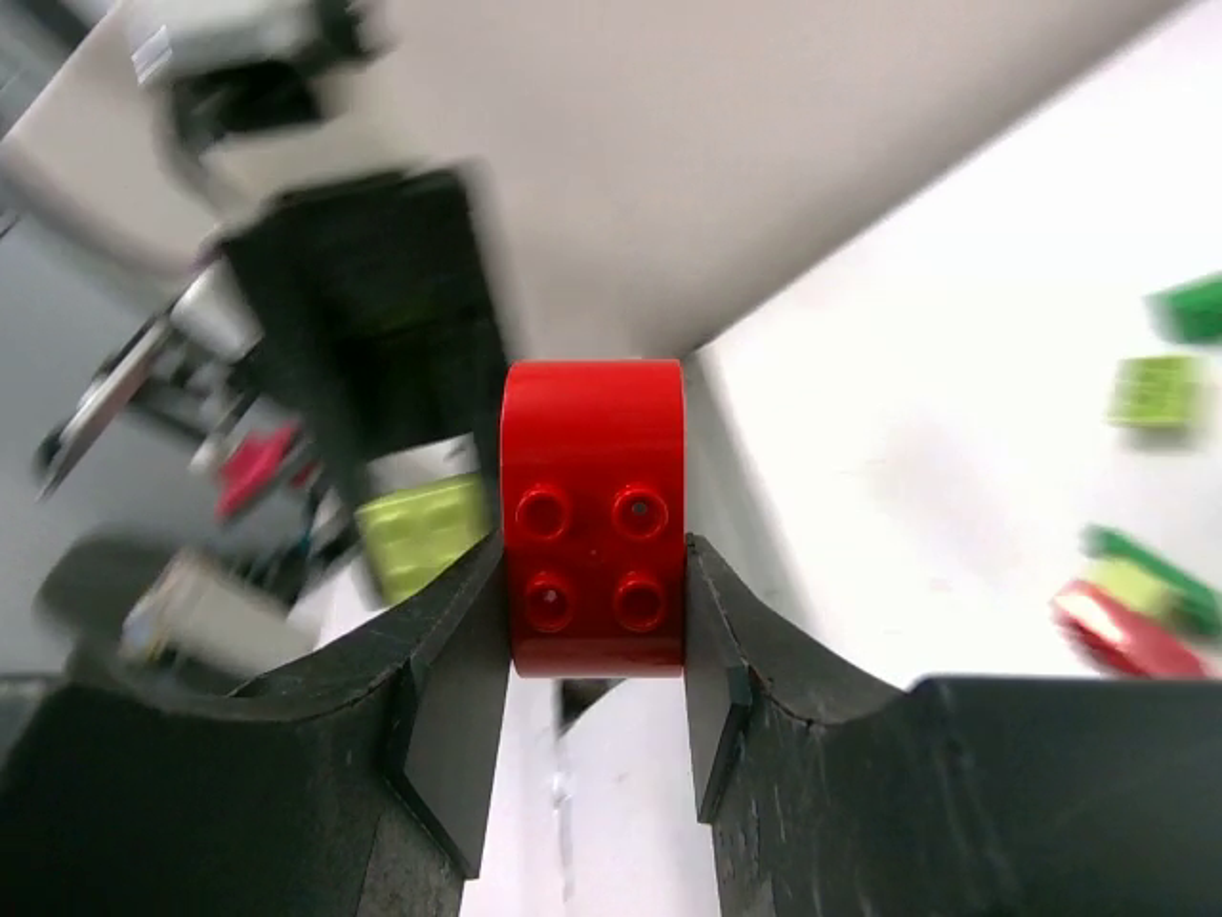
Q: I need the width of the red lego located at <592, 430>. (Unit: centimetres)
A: I'd estimate 3.1 centimetres.
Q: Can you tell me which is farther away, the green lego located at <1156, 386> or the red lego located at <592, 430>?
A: Farther: the green lego
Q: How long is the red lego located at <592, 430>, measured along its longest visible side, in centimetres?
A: It comes to about 5.7 centimetres.
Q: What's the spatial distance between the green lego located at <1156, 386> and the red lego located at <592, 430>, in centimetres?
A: Looks like 42.1 centimetres.
